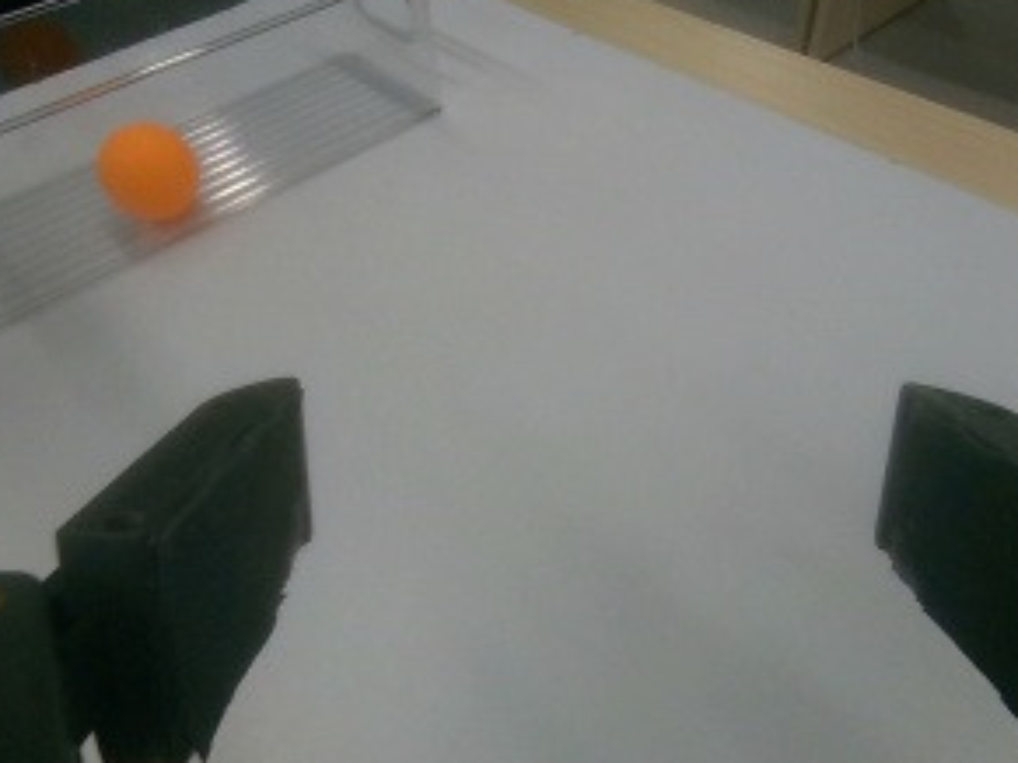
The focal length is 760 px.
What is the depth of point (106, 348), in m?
0.290
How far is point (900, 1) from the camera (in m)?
1.827
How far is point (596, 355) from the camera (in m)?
0.274
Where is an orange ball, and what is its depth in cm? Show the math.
Location: (145, 159)
Edges: (148, 124), (148, 218)
Apparent size = 218 − 124 = 94 px
Real size ≈ 4.0 cm
Depth = focal length × real size / apparent size = 760 × 4.0 / 94 = 32.3 cm
